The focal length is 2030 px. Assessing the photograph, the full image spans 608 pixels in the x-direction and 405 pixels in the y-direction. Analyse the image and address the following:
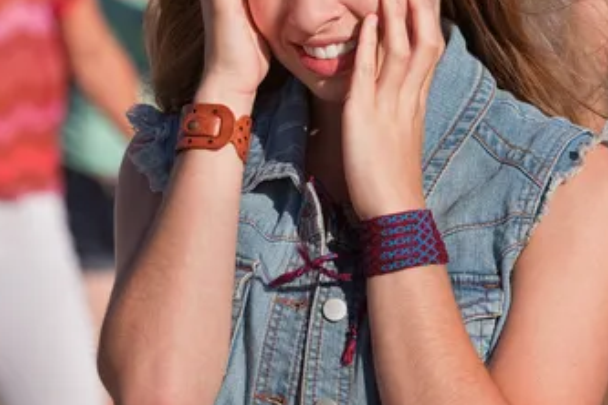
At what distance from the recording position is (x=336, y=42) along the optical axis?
2.33 meters

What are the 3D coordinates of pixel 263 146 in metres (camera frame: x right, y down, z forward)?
(-0.05, -0.07, 2.50)

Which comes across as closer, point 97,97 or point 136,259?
point 136,259

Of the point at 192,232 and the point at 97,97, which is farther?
the point at 97,97

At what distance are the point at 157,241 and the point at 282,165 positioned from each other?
0.20 m

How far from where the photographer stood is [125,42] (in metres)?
5.81

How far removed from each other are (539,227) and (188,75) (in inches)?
23.0

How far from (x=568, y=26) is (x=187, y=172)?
1.95 feet

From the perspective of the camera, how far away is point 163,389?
2.30 m

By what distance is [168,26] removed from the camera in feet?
8.71

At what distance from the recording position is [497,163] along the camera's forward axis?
235 centimetres

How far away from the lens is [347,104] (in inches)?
89.9

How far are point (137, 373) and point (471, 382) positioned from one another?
404mm

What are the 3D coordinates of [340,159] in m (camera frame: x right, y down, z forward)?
(0.04, -0.05, 2.49)

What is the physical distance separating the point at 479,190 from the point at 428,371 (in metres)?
0.26

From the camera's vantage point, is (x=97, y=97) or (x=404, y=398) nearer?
(x=404, y=398)

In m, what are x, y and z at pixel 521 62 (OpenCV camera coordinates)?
(0.27, -0.17, 2.53)

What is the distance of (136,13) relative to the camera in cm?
583

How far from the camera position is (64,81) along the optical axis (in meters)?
5.27

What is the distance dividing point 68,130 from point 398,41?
3.46 metres

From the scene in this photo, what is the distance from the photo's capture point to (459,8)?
2565mm
